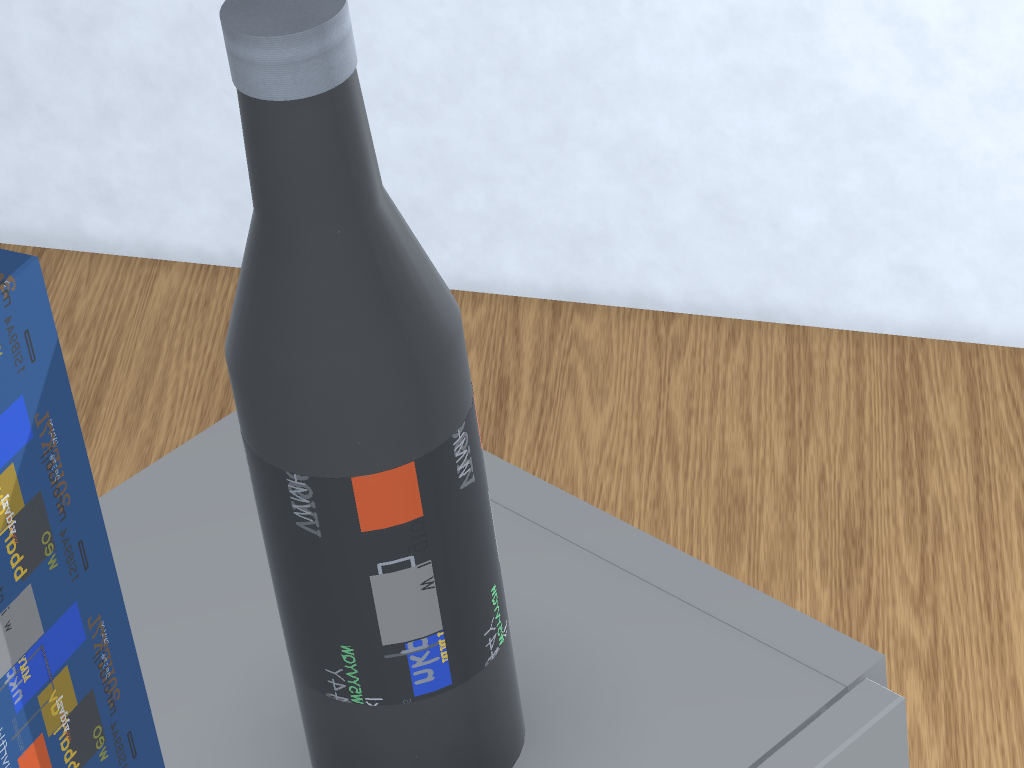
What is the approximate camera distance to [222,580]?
2.979 ft

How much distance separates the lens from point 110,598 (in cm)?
72.1

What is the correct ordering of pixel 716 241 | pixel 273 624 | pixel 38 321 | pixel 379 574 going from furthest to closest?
1. pixel 716 241
2. pixel 273 624
3. pixel 379 574
4. pixel 38 321

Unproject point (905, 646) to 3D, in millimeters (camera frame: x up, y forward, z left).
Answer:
(-281, 3247, -421)

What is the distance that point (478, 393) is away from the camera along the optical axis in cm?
372.1

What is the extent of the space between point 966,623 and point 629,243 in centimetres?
75.1

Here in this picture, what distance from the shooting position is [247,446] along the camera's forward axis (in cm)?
76.5

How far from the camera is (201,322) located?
392.3cm

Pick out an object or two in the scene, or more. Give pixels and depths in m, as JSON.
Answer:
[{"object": "bottle", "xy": [360, 424], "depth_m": 0.740}]

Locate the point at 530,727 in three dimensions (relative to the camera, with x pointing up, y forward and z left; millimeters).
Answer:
(-95, 838, -5)

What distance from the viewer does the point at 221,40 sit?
3807 millimetres

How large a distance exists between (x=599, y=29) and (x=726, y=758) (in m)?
2.83

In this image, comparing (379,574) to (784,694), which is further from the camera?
(784,694)

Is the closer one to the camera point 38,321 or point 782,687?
point 38,321

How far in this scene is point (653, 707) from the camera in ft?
2.75

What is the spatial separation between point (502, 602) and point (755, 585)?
2574mm

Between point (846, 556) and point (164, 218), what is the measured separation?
112.4 centimetres

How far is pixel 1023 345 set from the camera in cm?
366.1
